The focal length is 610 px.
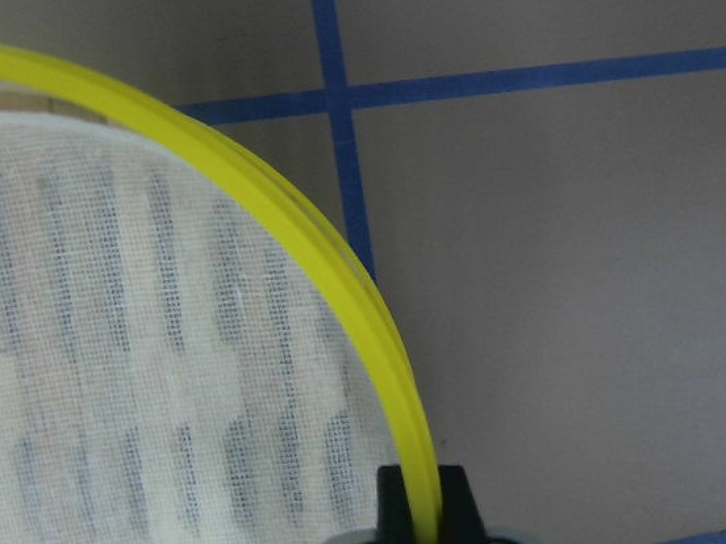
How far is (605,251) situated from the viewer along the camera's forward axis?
284mm

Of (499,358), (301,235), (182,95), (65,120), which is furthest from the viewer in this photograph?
(499,358)

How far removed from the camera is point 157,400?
0.188 m

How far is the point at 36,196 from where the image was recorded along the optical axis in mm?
182

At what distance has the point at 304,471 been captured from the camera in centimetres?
18.3

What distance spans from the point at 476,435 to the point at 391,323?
15.2 cm

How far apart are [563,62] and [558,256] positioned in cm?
8.9

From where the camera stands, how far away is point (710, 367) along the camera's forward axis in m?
0.295

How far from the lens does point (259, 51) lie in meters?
0.262

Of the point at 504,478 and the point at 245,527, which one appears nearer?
the point at 245,527

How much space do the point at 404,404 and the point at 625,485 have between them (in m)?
0.213

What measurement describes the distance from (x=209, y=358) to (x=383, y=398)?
0.072m

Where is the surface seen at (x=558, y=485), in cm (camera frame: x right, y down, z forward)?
(9.4, 10.3, 28.9)

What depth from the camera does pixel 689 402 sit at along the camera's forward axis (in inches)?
11.61

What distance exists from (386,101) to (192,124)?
0.143m

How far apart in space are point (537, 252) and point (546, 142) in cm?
5.1

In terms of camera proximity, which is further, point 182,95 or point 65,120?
point 182,95

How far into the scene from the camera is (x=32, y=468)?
19.2cm

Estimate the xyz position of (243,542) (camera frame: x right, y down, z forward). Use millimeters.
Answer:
(-36, 81, 182)

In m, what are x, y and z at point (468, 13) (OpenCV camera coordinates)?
(0.047, -0.115, 0.270)

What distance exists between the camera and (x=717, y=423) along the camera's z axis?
0.976ft

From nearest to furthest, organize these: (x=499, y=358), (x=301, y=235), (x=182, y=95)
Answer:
(x=301, y=235)
(x=182, y=95)
(x=499, y=358)

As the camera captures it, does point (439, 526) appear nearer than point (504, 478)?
Yes
